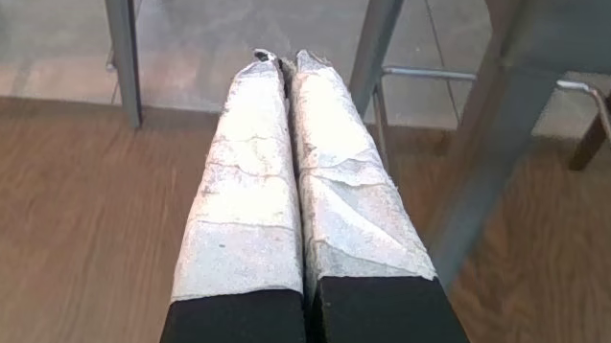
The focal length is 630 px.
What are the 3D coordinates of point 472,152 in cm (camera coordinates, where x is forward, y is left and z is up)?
(44.7, -11.4, 1.4)

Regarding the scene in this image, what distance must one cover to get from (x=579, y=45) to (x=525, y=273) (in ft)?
2.011

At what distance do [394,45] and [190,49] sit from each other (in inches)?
15.54

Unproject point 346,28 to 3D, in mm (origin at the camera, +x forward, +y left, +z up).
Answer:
(1230, -79, 286)

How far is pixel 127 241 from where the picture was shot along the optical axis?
86.6 cm

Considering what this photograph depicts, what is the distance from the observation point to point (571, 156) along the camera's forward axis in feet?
3.553

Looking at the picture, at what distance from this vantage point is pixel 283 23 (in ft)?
3.983

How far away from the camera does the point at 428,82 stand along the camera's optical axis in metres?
1.157

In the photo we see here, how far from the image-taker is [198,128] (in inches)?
39.87

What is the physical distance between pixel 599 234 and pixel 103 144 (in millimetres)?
769

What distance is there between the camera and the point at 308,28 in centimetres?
121.5

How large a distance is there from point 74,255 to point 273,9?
0.653m

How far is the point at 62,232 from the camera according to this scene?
2.814 ft

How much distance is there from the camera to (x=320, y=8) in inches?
49.63

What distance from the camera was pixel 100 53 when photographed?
3.597 feet

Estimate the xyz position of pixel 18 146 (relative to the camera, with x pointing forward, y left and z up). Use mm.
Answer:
(935, 454, 39)

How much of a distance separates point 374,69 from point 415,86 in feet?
0.937

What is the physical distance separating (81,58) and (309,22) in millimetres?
451
